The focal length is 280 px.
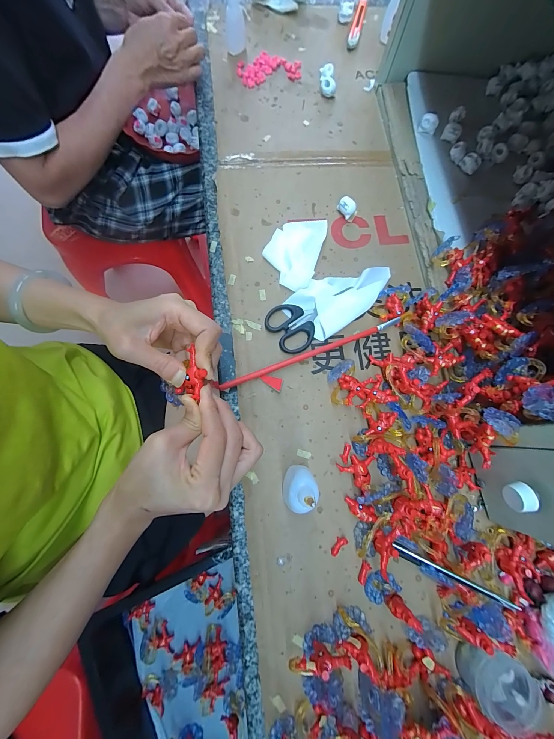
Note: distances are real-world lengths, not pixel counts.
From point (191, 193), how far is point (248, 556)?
643 millimetres

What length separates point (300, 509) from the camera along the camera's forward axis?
0.273 m

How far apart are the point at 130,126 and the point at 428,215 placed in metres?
0.583

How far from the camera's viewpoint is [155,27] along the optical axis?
0.383 metres

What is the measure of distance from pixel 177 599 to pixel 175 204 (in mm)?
750

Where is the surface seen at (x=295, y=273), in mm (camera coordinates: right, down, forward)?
(25, -128, 371)

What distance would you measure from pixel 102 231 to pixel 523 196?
2.411 ft

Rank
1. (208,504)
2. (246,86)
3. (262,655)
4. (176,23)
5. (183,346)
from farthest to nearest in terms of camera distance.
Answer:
(246,86), (176,23), (262,655), (183,346), (208,504)

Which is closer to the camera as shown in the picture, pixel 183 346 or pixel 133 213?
pixel 183 346

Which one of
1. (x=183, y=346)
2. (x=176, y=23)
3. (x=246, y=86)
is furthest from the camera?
(x=246, y=86)

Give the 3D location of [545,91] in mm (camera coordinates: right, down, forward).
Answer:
(419, -434, 437)

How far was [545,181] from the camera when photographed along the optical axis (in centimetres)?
39.7

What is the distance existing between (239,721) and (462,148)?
96.4 centimetres

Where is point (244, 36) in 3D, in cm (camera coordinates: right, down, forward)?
(-5.5, -57.1, 48.1)

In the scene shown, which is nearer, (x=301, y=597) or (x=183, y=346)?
(x=183, y=346)

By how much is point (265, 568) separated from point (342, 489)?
0.119 m

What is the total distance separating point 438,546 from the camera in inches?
12.12

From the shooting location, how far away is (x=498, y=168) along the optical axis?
424 millimetres

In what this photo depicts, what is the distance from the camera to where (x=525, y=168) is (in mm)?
412

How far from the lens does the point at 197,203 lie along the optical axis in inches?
23.31

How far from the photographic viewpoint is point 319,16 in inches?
19.57

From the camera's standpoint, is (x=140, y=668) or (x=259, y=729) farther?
(x=140, y=668)

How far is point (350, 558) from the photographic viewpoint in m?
0.312
